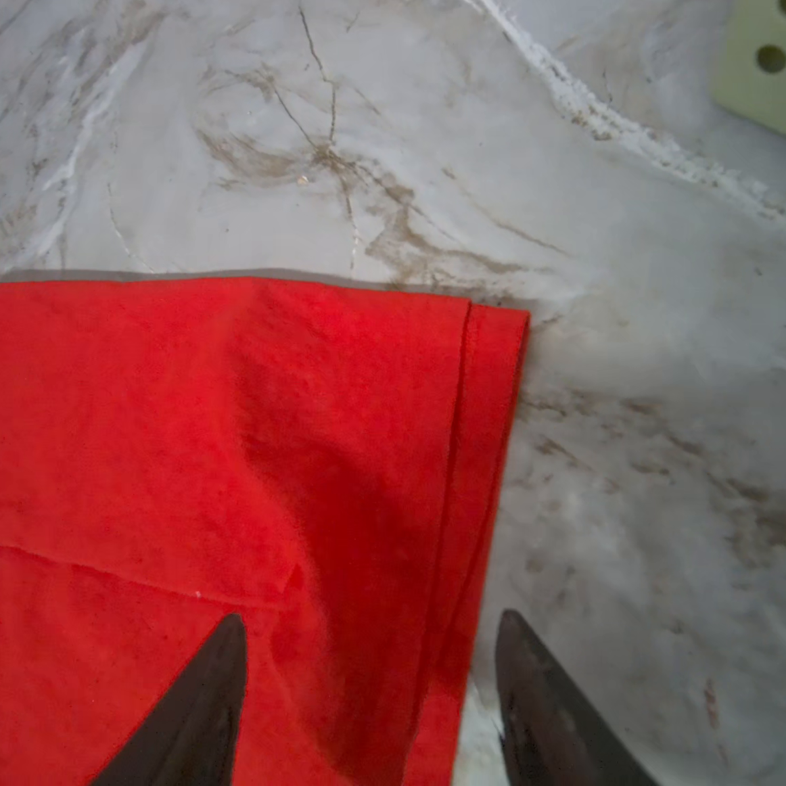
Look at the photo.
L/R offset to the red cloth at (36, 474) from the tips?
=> About 148 mm to the left.
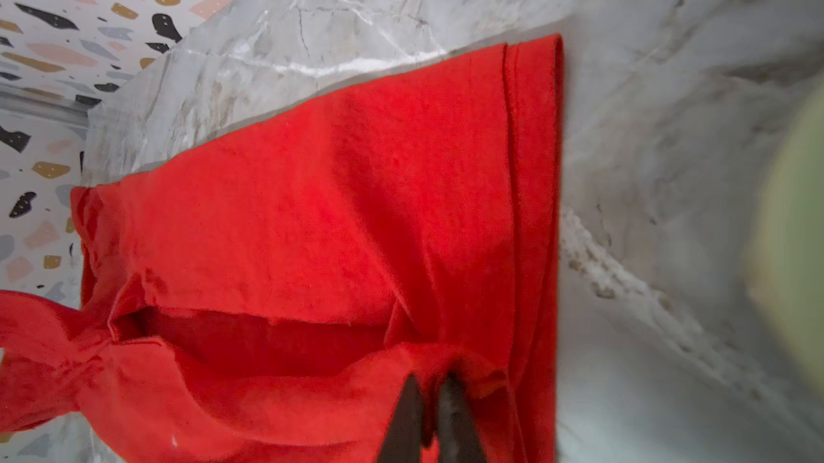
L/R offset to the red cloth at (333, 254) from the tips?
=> About 48 mm to the left.
